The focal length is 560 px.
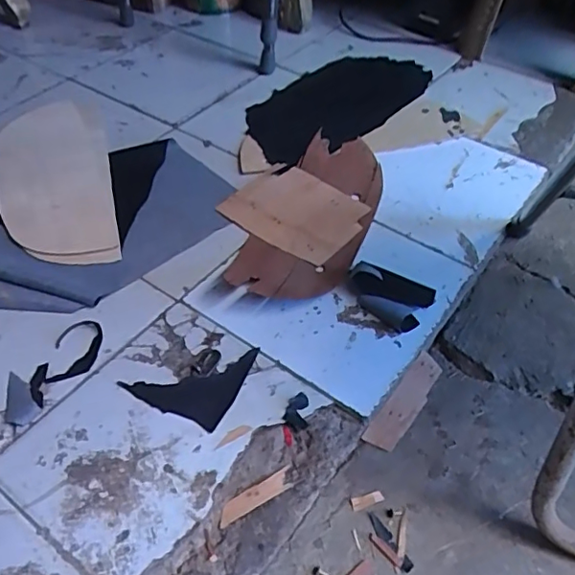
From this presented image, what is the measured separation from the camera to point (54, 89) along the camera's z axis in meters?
1.094

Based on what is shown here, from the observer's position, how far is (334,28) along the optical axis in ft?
4.444

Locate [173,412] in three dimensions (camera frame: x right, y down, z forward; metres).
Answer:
(-0.129, 0.142, 0.633)

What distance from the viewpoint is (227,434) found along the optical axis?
0.617m

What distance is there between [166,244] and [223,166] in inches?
7.58

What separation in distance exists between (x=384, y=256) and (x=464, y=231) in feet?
0.454

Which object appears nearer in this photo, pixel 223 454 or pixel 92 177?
pixel 223 454

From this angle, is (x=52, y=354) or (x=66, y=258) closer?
(x=52, y=354)

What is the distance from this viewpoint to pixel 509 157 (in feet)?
3.171

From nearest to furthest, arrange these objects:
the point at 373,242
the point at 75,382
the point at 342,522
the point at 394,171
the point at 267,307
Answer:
the point at 342,522 < the point at 75,382 < the point at 267,307 < the point at 373,242 < the point at 394,171

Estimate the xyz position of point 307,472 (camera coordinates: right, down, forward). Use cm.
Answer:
(2.1, 20.1, 60.4)

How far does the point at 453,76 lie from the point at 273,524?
38.73 inches

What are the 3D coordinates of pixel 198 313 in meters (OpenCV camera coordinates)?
(-0.117, 0.035, 0.734)

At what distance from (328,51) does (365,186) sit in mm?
485

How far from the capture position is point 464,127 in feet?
3.324

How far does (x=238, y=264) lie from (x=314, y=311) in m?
0.132

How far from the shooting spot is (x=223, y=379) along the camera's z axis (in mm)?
666

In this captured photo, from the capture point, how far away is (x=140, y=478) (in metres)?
0.585

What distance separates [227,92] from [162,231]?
1.360ft

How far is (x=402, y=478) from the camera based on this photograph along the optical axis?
0.596m

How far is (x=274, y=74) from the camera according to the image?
116.2cm

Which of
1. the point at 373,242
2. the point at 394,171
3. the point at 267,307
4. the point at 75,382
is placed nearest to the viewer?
the point at 75,382

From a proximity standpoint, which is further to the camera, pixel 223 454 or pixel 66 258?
pixel 66 258
